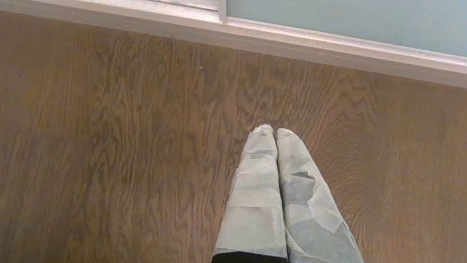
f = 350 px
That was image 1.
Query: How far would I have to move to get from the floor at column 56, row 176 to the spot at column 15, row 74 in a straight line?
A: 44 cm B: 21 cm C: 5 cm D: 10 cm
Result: B
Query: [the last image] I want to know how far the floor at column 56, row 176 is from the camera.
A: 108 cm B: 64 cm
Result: B
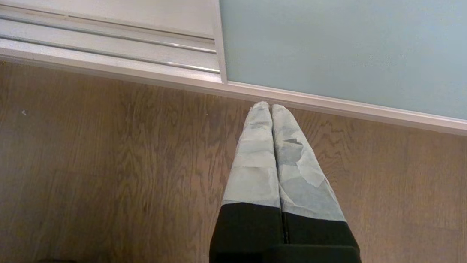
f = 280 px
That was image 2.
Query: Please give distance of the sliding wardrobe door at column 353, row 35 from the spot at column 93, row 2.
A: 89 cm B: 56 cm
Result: B
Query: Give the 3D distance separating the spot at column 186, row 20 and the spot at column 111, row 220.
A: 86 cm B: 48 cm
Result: B
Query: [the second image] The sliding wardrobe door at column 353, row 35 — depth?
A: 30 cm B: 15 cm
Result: A
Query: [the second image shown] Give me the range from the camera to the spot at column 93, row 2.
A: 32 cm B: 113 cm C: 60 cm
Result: C
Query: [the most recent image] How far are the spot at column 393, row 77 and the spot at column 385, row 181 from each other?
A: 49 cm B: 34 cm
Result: B
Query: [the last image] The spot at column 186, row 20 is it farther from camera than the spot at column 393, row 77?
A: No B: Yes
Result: B
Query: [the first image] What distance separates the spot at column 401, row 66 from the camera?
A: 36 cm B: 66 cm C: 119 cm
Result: B
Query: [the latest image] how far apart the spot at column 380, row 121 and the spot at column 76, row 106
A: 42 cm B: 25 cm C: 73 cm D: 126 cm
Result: C
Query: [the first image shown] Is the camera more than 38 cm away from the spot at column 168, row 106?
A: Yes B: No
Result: A
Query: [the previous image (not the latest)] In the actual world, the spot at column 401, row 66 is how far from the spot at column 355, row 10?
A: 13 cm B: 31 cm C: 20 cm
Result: C
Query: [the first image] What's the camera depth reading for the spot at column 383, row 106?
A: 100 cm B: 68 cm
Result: B
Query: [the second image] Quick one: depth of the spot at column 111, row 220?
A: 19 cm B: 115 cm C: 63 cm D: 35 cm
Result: C
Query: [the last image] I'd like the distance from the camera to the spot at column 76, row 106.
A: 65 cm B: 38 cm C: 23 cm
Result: A
